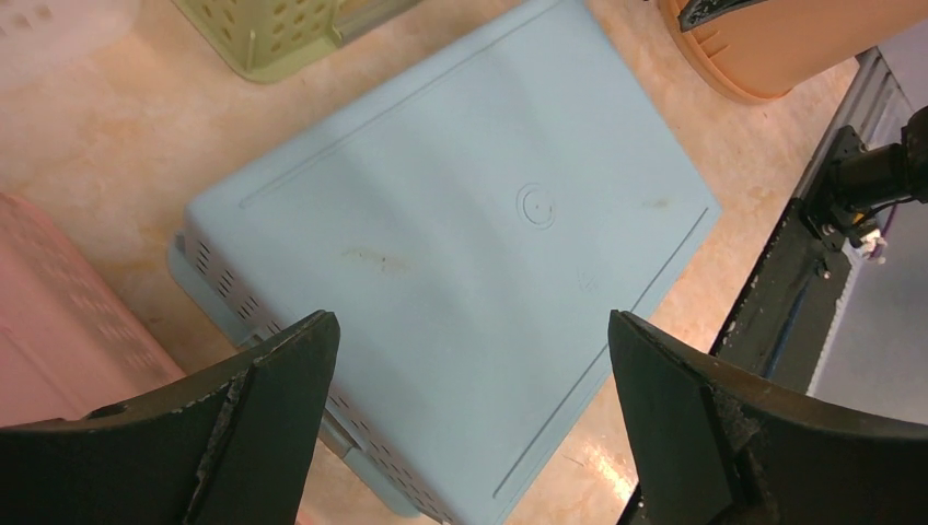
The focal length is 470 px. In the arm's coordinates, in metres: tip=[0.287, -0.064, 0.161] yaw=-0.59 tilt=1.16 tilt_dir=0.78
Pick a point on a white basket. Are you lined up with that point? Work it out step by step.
White basket: at (53, 30)
Going straight down, the gripper lands at: (410, 339)
Error right in the picture ≈ -0.166 m
Error up in the picture ≈ 0.145 m
Picture right, in the arm's axes = (cos(yaw), sin(yaw)) = (cos(-0.59), sin(-0.59)) = (0.831, -0.556)
Picture up, in the arm's axes = (-sin(yaw), cos(yaw)) = (0.556, 0.831)
Move = error right · picture right + error up · picture up = -0.166 · (0.831, -0.556) + 0.145 · (0.556, 0.831) = (-0.057, 0.213) m
Target = tip + move = (0.287, -0.064) + (-0.057, 0.213) = (0.230, 0.149) m
Distance to move = √((-0.057)² + 0.213²) = 0.220 m
Lined up (within 0.02 m)? 0.220 ≥ 0.02, so no
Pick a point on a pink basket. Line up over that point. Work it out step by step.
Pink basket: at (85, 360)
Going straight down, the gripper lands at: (410, 339)
Error right in the picture ≈ -0.113 m
Error up in the picture ≈ -0.012 m
Picture right, in the arm's axes = (cos(yaw), sin(yaw)) = (cos(-0.59), sin(-0.59)) = (0.831, -0.556)
Picture up, in the arm's axes = (-sin(yaw), cos(yaw)) = (0.556, 0.831)
Move = error right · picture right + error up · picture up = -0.113 · (0.831, -0.556) + (-0.012) · (0.556, 0.831) = (-0.101, 0.053) m
Target = tip + move = (0.287, -0.064) + (-0.101, 0.053) = (0.186, -0.011) m
Distance to move = √((-0.101)² + 0.053²) = 0.114 m
Lined up before moving (within 0.02 m)? 0.114 ≥ 0.02, so no
